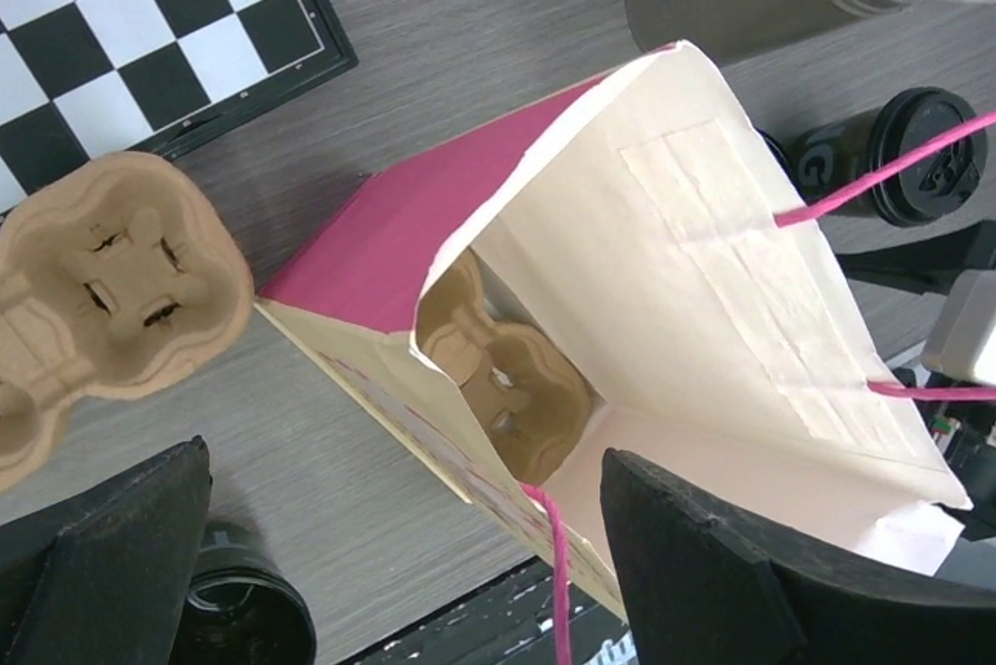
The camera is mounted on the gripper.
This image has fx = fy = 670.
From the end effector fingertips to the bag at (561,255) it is 207 millimetres.
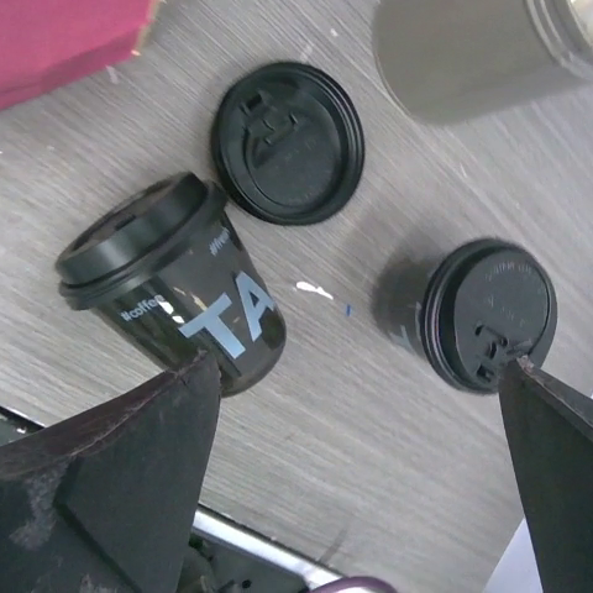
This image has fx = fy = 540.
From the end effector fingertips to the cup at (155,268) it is 112 millimetres.
